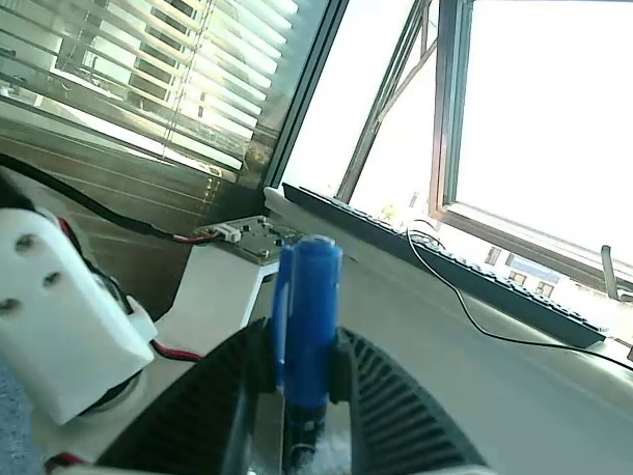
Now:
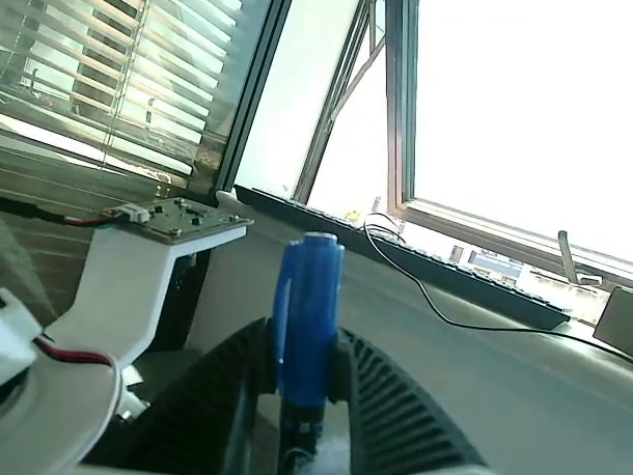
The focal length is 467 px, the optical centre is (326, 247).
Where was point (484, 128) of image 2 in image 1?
[532, 135]
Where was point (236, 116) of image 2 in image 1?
[288, 114]
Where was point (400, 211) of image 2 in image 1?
[440, 213]
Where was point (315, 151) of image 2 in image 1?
[361, 151]
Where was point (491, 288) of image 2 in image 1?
[528, 302]
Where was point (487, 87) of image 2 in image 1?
[538, 95]
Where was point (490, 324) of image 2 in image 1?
[524, 337]
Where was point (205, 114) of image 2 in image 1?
[258, 112]
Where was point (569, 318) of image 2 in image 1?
[604, 338]
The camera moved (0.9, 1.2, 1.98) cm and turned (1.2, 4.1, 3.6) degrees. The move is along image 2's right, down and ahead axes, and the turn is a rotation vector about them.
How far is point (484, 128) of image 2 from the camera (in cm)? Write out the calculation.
Match in image 1: (532, 135)
Lens distortion: small
With the camera's turn undone = (532, 135) rotated by (-1.2, -4.1, -3.6) degrees = (486, 137)
Disparity in y = 137 - 128 = 9 px, too small to triangulate
Depth ≈ 80.2 cm
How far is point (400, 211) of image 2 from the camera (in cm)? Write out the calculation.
Match in image 1: (440, 213)
Lens distortion: small
With the camera's turn undone = (440, 213) rotated by (-1.2, -4.1, -3.6) degrees = (403, 217)
Disparity in y = 217 - 211 = 6 px, too small to triangulate
Depth ≈ 93.8 cm
